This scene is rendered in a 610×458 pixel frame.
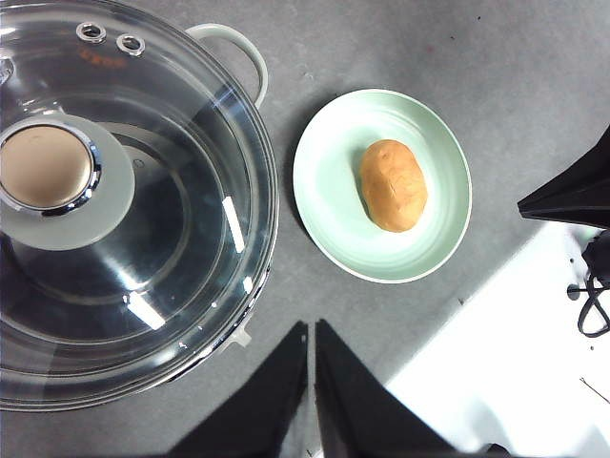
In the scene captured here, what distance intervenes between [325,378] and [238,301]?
0.20 meters

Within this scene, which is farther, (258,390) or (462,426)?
(462,426)

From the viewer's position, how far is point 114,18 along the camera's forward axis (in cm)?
26.1

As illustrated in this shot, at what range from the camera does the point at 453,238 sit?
468mm

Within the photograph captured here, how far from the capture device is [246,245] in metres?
0.30

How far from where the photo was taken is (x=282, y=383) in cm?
9.0

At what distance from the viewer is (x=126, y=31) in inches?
10.31

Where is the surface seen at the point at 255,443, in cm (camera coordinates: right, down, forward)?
(-1.0, 3.4, 7.0)

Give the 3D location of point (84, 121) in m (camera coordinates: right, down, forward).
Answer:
(-0.115, -0.053, 0.215)

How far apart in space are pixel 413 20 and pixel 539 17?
19.6 centimetres

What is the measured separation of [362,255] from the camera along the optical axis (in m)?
0.45

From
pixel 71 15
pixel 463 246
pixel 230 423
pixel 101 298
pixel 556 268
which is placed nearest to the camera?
pixel 230 423

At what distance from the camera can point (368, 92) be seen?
1.504 feet

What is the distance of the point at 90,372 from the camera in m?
0.26

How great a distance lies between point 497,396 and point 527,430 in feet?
0.18

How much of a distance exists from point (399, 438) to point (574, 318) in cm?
54.7

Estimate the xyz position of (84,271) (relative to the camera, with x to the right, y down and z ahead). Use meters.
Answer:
(-0.185, 0.034, 0.345)

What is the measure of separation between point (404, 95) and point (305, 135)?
0.406 ft

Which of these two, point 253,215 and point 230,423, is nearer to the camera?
point 230,423

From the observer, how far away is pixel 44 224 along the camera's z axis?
0.21m

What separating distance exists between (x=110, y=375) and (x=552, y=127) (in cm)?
56.4

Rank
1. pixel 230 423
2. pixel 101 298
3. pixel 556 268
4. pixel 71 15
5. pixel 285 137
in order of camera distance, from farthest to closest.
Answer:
pixel 556 268, pixel 285 137, pixel 101 298, pixel 71 15, pixel 230 423

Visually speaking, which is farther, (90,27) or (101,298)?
(101,298)
